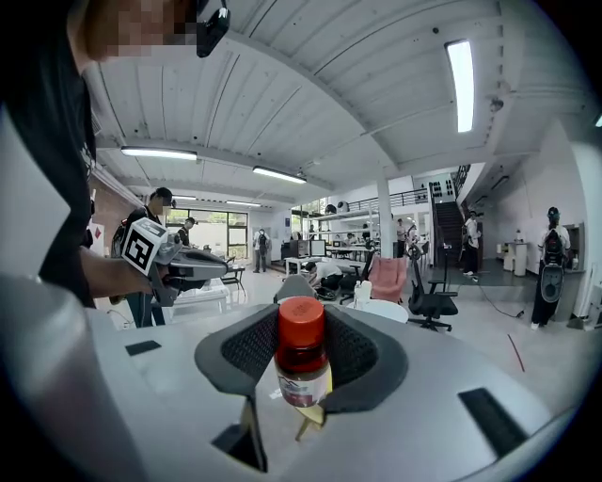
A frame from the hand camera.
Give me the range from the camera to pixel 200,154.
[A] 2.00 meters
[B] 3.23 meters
A
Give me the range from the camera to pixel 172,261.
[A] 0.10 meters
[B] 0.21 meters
B
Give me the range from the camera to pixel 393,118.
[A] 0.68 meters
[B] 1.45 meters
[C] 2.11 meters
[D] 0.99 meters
B
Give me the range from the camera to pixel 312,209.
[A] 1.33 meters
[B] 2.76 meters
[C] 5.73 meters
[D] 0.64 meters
C
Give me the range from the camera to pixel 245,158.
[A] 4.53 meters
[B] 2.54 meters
B
